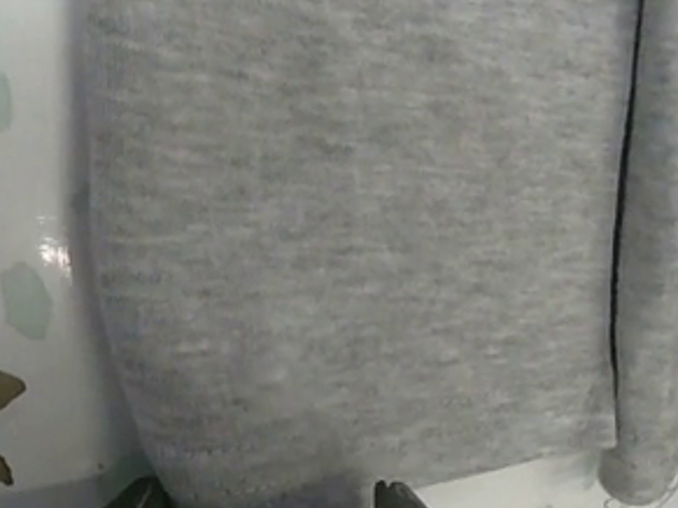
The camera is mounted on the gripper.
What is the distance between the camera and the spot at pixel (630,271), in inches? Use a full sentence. The depth of the spot at pixel (630,271) is 7.5 inches.
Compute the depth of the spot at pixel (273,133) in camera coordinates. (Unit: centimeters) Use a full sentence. Looking through the camera, the spot at pixel (273,133) is about 14.6 centimeters away.
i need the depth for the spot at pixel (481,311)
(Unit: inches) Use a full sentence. Relative to the camera, the spot at pixel (481,311) sits at a depth of 7.0 inches.
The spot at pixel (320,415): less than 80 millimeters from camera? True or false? False
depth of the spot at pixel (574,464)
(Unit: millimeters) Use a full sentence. The camera is separated from the spot at pixel (574,464) by 208 millimeters.
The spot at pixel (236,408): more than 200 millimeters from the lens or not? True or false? False
